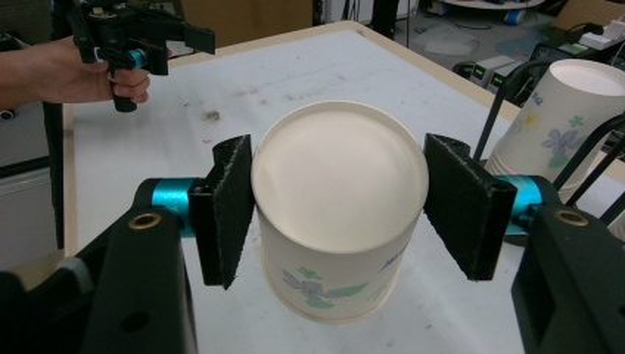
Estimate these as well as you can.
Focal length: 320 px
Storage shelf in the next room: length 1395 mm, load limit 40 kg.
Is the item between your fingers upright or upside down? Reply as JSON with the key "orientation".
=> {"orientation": "upside down"}
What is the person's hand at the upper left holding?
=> The hand is holding a black device with a bright blue part on it.
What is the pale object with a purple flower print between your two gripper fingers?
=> It is a cup.
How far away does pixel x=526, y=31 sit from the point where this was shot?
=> 94.1 inches.
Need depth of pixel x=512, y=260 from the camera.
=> 10.7 inches.
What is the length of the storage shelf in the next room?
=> The storage shelf in the next room is 1395 mm long.
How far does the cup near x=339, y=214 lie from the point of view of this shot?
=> 3.6 inches.
